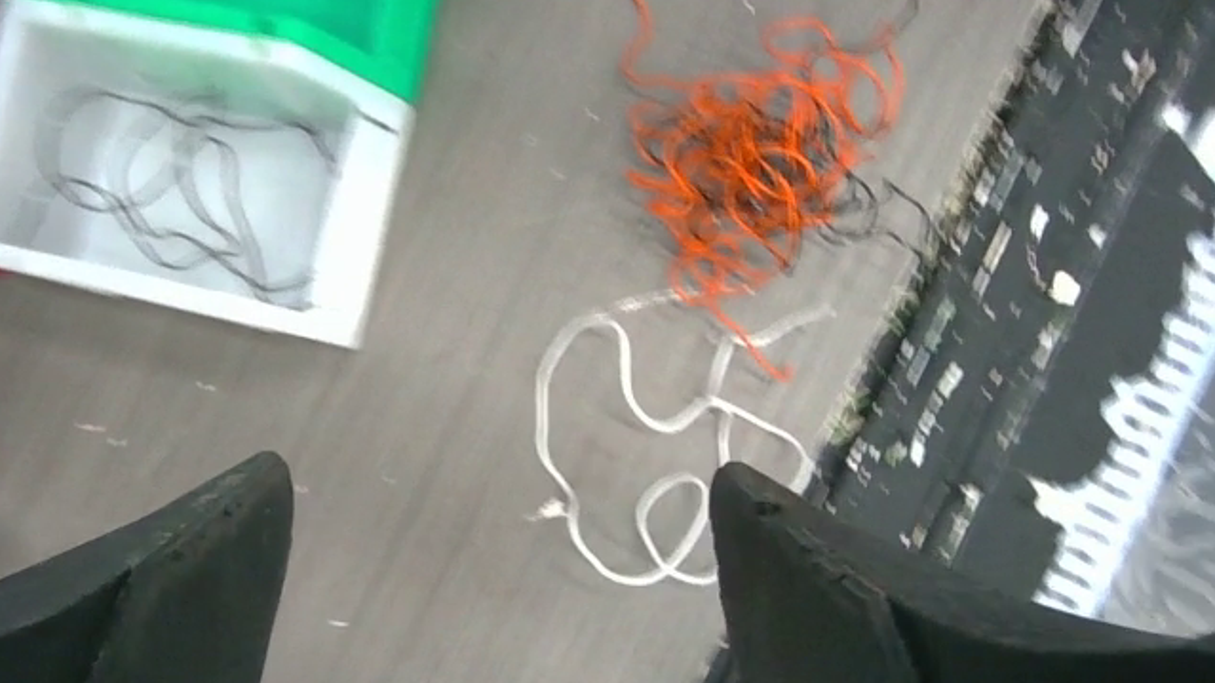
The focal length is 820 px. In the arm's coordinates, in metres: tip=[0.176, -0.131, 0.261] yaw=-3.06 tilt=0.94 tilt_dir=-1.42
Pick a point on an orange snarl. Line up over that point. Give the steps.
Orange snarl: pixel (752, 149)
Spot straight below the gripper: (552, 444)
Offset right in the image ~ 0.095 m
Offset up in the image ~ 0.140 m
Image right, in the arm's axes = (cos(yaw), sin(yaw)) = (cos(-3.06), sin(-3.06)) = (-0.997, -0.082)
Image up, in the arm's axes = (-sin(yaw), cos(yaw)) = (0.082, -0.997)
Move = offset right * image right + offset up * image up = 0.095 * (-0.997, -0.082) + 0.140 * (0.082, -0.997) = (-0.083, -0.147) m
New position = tip + move = (0.176, -0.131) + (-0.083, -0.147) = (0.093, -0.278) m
Length of the move = sqrt((-0.083)**2 + (-0.147)**2) = 0.169 m
Lined up already (within 0.02 m)? 0.169 >= 0.02, so no
